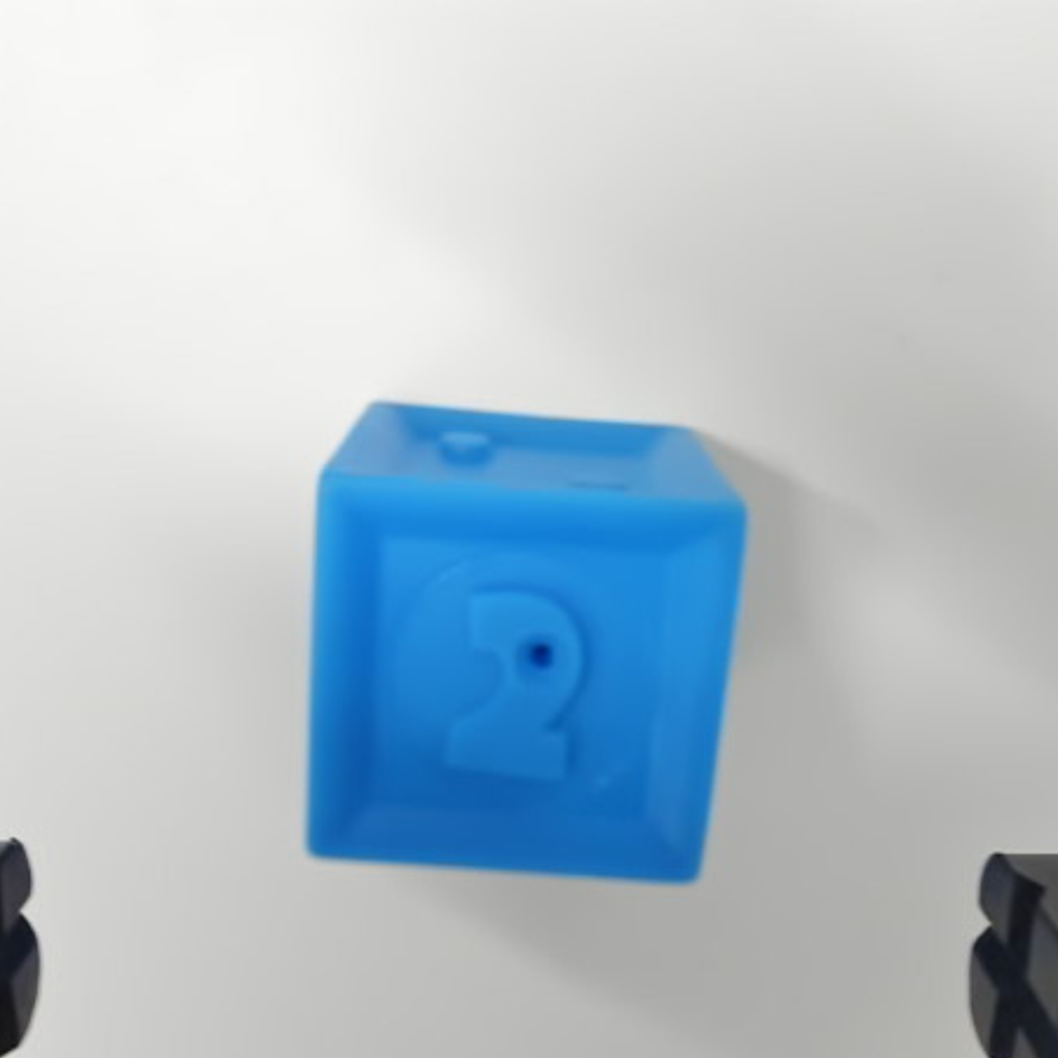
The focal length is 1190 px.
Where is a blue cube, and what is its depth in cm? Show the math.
Location: (529, 575)
Edges: (316, 627), (728, 657)
Size in pixels = sqrt((728 - 316)^2 + (657 - 627)^2) = 413 px
Physical size ≈ 5.3 cm
Depth = focal length * physical size / size in pixels = 1190 * 5.3 / 413 = 15.3 cm
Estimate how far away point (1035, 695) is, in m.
0.210
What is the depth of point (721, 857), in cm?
21.9
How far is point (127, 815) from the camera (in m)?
0.216
